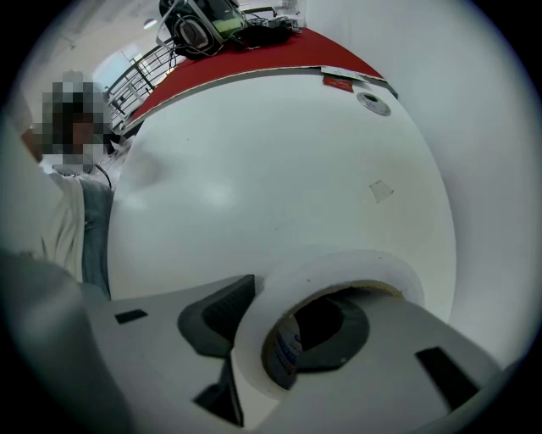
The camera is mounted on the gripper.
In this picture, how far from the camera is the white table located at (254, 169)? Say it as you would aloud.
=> one hundred thirty-one millimetres
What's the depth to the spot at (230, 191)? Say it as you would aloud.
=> one hundred twenty-eight millimetres
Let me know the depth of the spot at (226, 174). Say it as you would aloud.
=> one hundred thirty-two millimetres
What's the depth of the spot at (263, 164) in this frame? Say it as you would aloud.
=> one hundred thirty-one millimetres
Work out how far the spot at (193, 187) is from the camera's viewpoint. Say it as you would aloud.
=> one hundred thirty-two millimetres
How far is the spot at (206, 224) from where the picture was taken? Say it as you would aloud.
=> one hundred twenty-two millimetres
